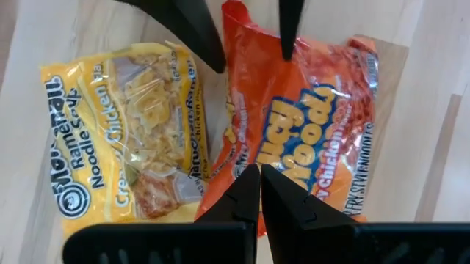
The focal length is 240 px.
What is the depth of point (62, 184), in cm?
15.7
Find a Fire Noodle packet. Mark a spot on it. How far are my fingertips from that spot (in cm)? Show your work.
Where the fingertips would meet: at (259, 175), depth: about 11.0 cm
Fire Noodle packet: at (301, 99), depth: about 13.2 cm
Ahead = object depth - fingertip depth = 13.2 - 11.0 = 2.2 cm
Right of the fingertips: about 2.5 cm
Down from the fingertips: about -3.8 cm
Distance = sqrt(ahead^2 + right^2 + down^2) = sqrt(2.2^2 + 2.5^2 + (-3.8)^2) = 5.1 cm
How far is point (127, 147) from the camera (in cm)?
15.2
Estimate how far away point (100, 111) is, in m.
0.156
